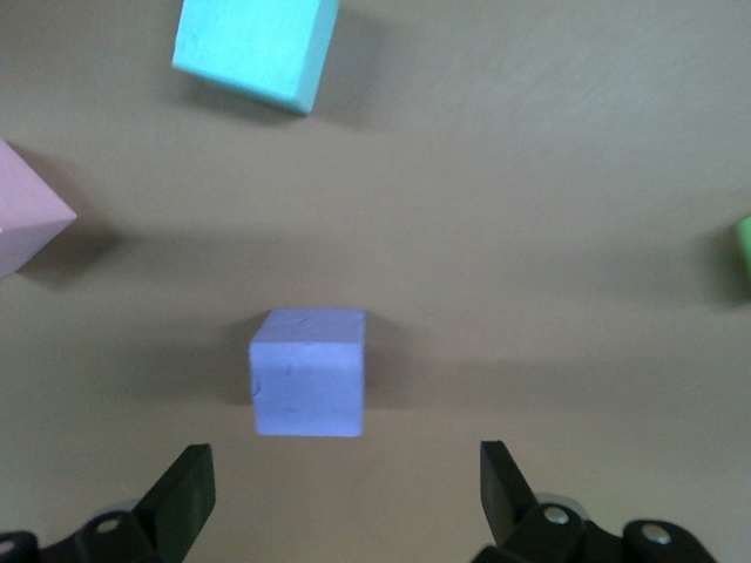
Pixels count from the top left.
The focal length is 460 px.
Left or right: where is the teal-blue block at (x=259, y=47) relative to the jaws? left
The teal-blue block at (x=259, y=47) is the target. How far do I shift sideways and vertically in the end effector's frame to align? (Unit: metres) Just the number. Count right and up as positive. [-0.04, 0.16]
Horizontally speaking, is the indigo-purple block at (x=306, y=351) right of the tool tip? No.
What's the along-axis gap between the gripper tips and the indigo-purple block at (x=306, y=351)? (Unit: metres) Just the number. 0.07
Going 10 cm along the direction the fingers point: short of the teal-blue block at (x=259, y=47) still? No.
